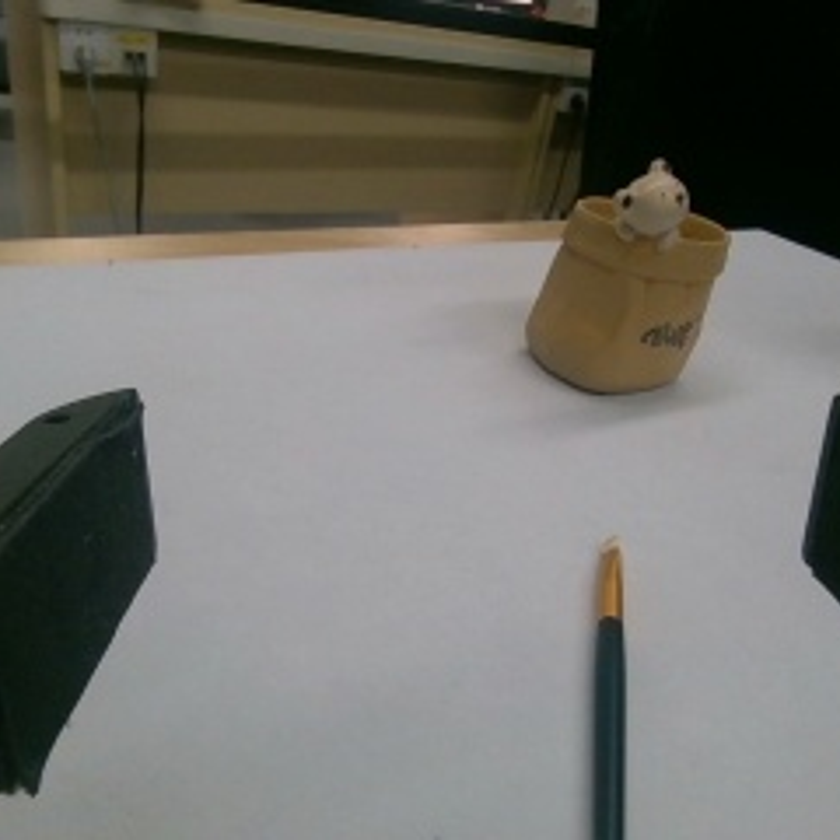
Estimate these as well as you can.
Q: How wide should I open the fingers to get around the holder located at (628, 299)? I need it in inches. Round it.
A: 3
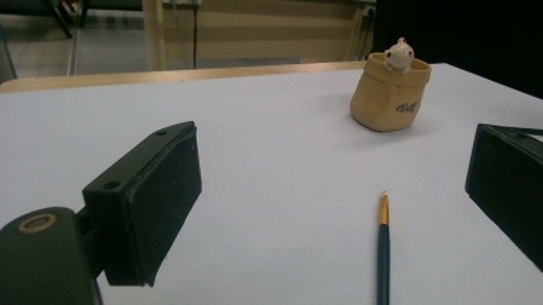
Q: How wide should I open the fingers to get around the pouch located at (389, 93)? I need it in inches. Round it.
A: 3
